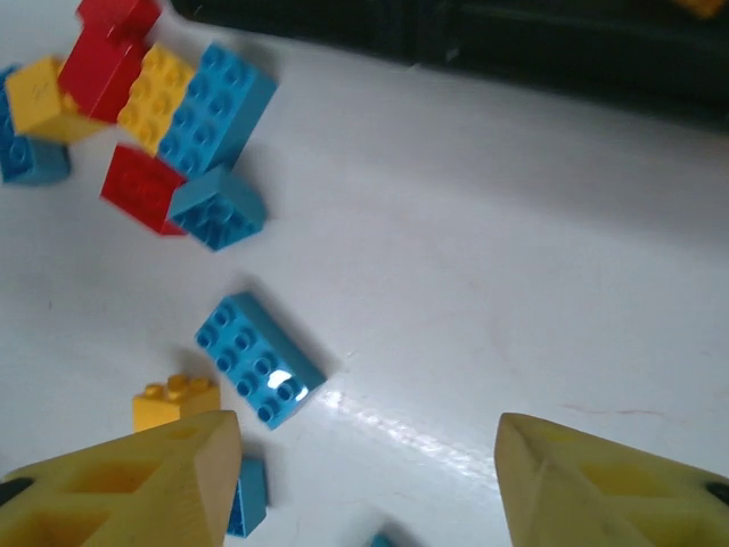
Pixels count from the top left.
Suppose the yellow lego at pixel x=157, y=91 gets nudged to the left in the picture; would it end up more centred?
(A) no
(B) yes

A

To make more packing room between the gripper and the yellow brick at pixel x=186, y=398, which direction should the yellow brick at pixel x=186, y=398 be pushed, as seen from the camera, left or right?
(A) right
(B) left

B

